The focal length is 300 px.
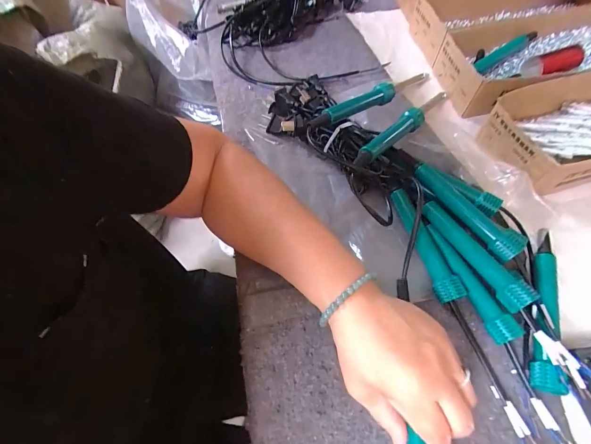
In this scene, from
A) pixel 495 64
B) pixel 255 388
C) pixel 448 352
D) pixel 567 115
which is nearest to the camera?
pixel 448 352

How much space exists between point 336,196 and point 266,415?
22.6cm

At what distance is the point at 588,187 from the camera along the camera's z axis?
342 mm

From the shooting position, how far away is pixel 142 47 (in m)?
0.636

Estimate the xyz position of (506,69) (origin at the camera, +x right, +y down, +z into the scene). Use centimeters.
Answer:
(29.4, -21.2, 41.9)

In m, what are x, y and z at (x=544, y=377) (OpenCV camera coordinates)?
(0.195, 0.122, 0.236)

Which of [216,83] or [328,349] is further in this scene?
[216,83]

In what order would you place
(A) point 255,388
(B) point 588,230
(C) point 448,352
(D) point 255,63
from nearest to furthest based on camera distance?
(C) point 448,352 < (A) point 255,388 < (B) point 588,230 < (D) point 255,63

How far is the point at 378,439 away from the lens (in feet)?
0.768

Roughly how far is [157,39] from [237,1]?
17.5 cm

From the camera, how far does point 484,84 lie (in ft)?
1.136

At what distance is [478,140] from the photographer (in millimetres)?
374

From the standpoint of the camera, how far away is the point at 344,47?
18.99 inches

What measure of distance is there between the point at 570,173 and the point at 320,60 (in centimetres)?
36.6

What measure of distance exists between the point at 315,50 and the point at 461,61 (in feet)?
0.763

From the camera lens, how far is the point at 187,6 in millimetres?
669

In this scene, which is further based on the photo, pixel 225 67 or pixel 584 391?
pixel 225 67

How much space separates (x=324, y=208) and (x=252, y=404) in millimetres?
203

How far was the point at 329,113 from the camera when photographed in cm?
32.1

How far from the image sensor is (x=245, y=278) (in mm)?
297

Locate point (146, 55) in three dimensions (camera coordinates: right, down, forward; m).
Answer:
(-0.319, -0.356, 0.648)

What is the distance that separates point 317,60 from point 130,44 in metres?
0.433

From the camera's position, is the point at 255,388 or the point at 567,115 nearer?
the point at 255,388
